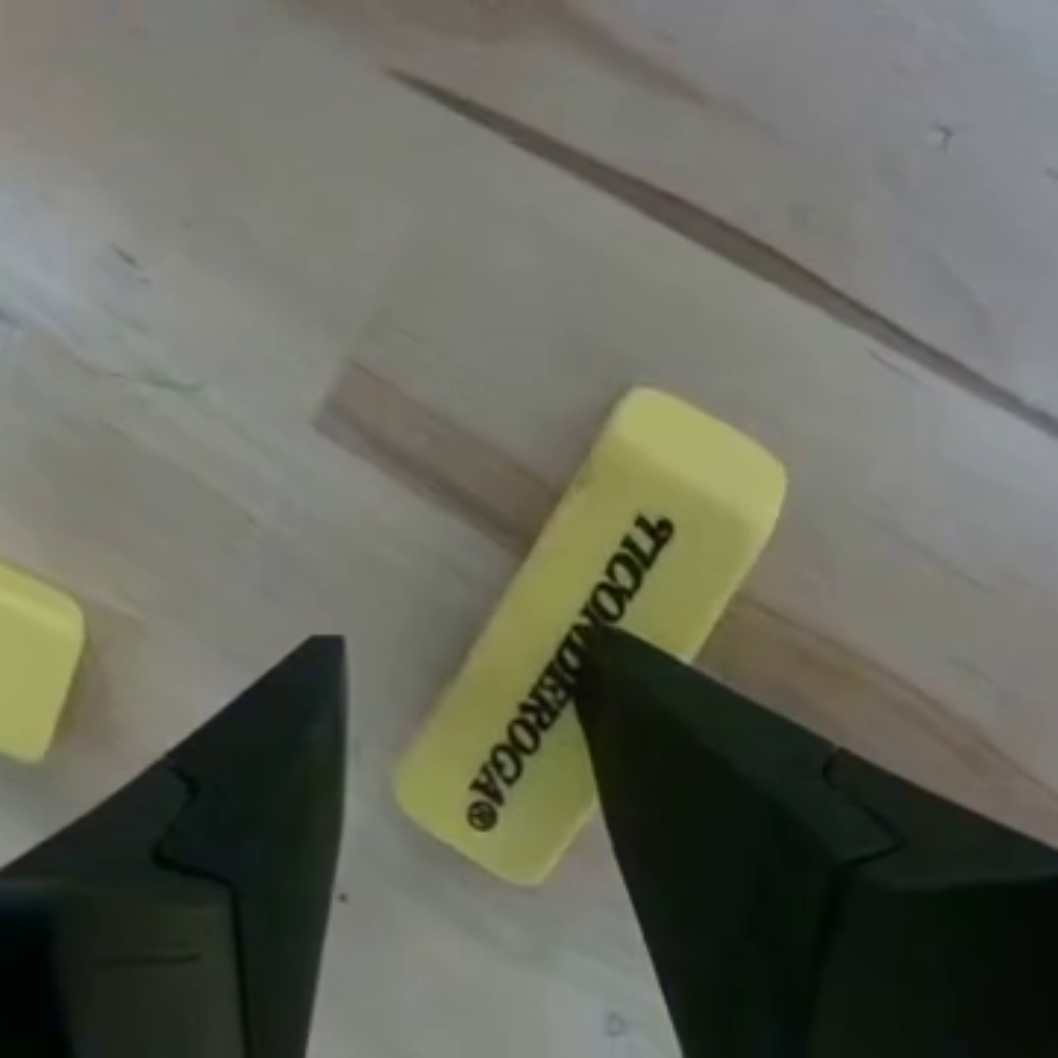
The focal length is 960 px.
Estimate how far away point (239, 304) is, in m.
0.128
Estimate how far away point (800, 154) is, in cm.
11.1
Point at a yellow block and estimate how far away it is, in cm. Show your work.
Location: (659, 527)
Edge pixels: (464, 851), (722, 423)
Size in the image = √((722 − 464)² + (851 − 423)²) = 500 px
Actual size ≈ 6.0 cm
Depth = focal length × actual size / size in the image = 960 × 6.0 / 500 = 11.5 cm
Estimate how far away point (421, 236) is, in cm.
12.2
